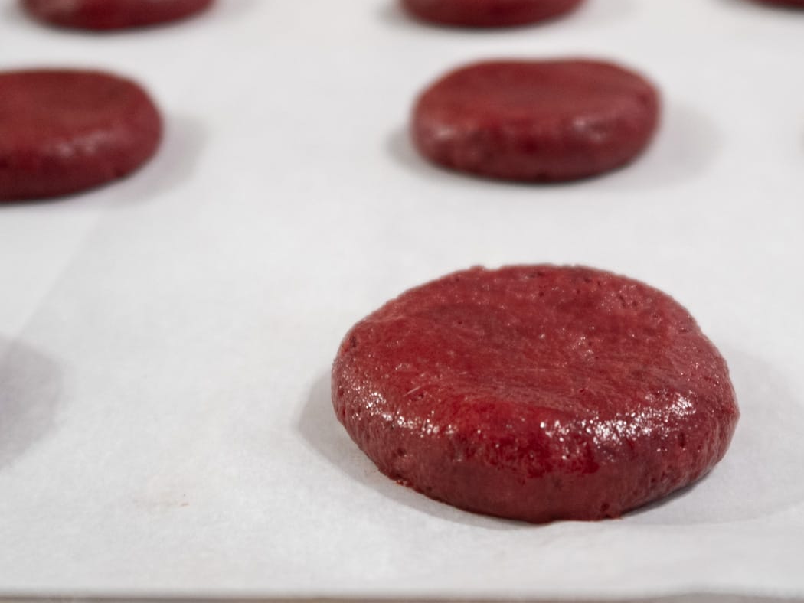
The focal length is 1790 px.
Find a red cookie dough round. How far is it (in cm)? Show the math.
Location: (535, 392)
Endpoints: (334, 380), (734, 405)
Size in pixels = sqrt((734 - 334)^2 + (405 - 380)^2) = 401 px
Real size ≈ 6.4 cm
Distance = focal length * real size / size in pixels = 1790 * 6.4 / 401 = 28.6 cm
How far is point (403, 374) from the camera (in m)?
0.289
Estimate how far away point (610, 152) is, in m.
0.373
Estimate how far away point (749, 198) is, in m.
0.368
